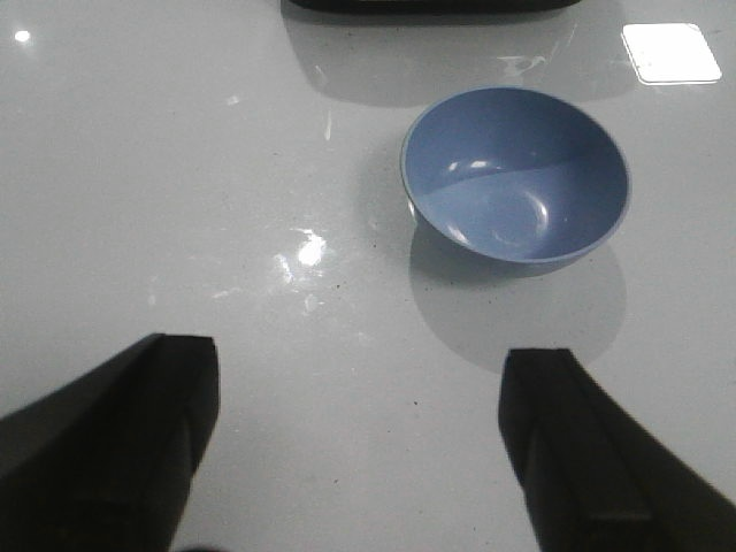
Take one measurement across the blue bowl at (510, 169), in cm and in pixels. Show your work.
Real size ~ 13.4 cm
Opposite edges: (408, 132), (622, 218)
Apparent size = sqrt((622 - 408)**2 + (218 - 132)**2) = 231 px
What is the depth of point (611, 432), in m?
0.084
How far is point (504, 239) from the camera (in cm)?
37.1
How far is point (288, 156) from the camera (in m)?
0.409
